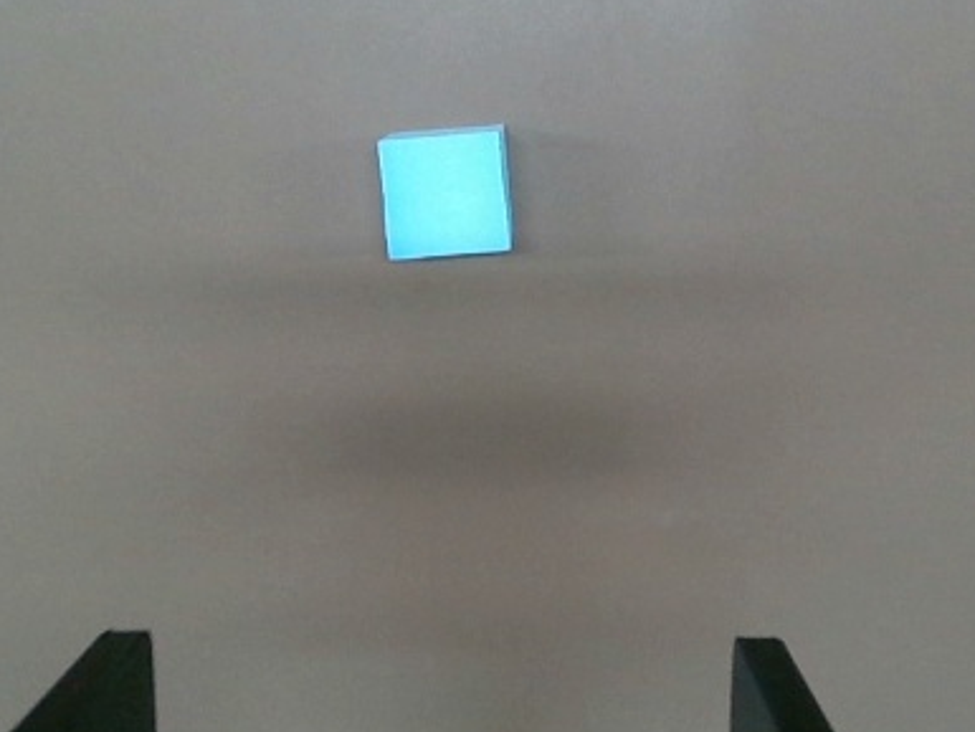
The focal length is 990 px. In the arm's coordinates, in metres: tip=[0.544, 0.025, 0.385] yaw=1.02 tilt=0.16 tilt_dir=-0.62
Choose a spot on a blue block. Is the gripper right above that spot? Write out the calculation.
Blue block: pixel (446, 208)
Going straight down, the gripper lands at: (495, 246)
Error right in the image ≈ -0.024 m
Error up in the image ≈ 0.019 m
Image right, in the arm's axes = (cos(yaw), sin(yaw)) = (cos(1.02), sin(1.02)) = (0.523, 0.852)
Image up, in the arm's axes = (-sin(yaw), cos(yaw)) = (-0.852, 0.523)
Move = error right × image right + error up × image up = -0.024 × (0.523, 0.852) + 0.019 × (-0.852, 0.523) = (-0.029, -0.011) m
New position = tip + move = (0.544, 0.025) + (-0.029, -0.011) = (0.515, 0.014) m
Length of the move = √((-0.029)² + (-0.011)²) = 0.031 m
Lined up (within 0.02 m)? 0.031 ≥ 0.02, so no
